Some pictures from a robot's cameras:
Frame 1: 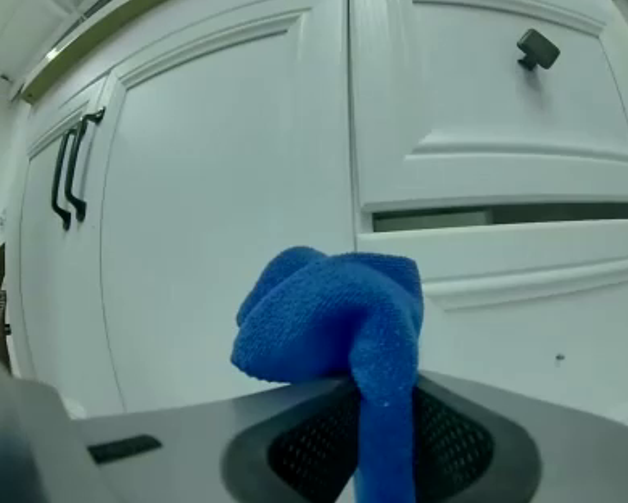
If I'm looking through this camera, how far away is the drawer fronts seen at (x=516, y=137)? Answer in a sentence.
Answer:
Its depth is about 4.6 inches.
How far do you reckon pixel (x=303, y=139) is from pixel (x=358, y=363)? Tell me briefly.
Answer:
5.6 inches or so.
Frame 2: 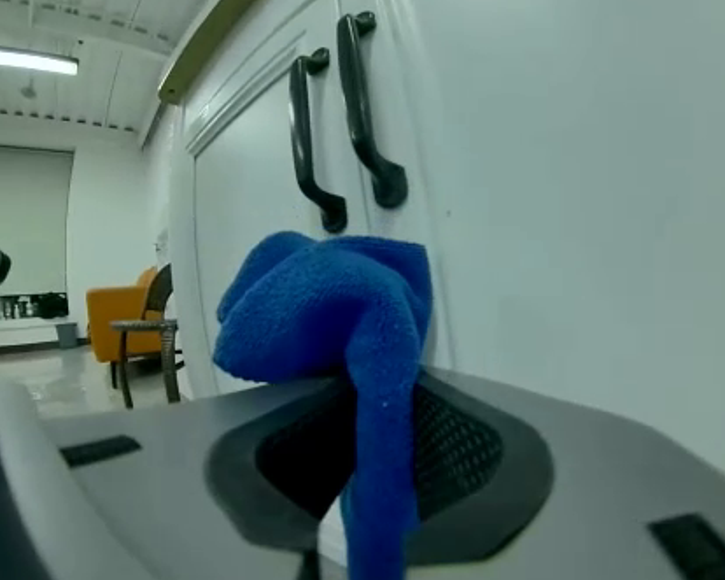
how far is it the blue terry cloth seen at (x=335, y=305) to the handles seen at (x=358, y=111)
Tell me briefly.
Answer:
Approximately 3.2 inches.
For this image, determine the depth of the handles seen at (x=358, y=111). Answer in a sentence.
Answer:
I'd say 3.7 inches.
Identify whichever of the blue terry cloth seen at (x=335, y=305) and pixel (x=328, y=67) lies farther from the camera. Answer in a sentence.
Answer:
I'd go with pixel (x=328, y=67).
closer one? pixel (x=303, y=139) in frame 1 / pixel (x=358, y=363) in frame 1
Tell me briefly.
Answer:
Looks like pixel (x=358, y=363) in frame 1.
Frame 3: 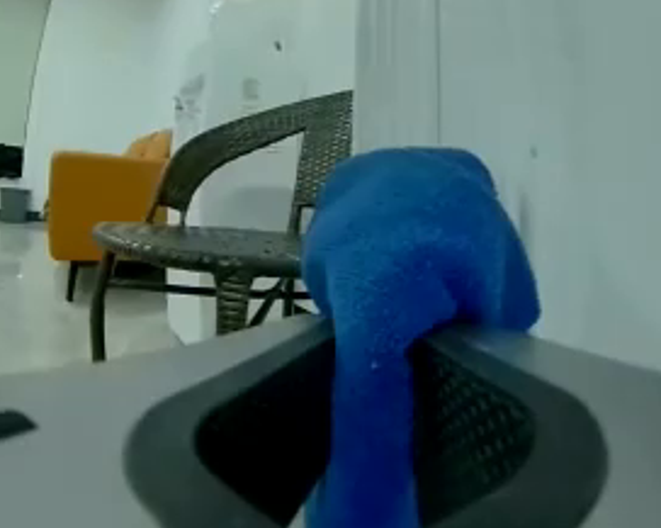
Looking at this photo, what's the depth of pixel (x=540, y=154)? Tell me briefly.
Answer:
4.1 inches or so.
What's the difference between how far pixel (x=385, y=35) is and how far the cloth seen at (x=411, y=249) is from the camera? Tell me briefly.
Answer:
Something like 1.7 inches.
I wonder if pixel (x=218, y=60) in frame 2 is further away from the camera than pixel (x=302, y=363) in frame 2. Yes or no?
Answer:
Yes.
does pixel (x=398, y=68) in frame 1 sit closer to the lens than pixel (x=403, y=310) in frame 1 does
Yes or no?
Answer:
No.
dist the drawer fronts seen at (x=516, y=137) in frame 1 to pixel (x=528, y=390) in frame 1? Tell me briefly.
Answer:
Best guess: 7.2 inches.
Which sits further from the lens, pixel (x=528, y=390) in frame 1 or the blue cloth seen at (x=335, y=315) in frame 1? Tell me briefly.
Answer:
Pixel (x=528, y=390) in frame 1, by depth.
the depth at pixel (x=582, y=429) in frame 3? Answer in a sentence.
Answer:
That's 2.2 inches.
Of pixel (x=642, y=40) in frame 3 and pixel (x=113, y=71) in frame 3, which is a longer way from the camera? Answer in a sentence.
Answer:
Pixel (x=113, y=71) in frame 3 is farther.
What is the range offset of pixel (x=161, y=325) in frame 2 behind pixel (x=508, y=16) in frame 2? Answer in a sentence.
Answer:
My estimate is 15.8 inches.
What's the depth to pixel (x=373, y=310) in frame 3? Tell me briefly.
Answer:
Around 3.9 inches.
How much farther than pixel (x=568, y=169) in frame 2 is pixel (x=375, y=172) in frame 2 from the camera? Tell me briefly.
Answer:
About 1.3 inches.
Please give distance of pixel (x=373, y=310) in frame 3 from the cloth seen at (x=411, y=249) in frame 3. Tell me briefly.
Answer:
0.8 inches
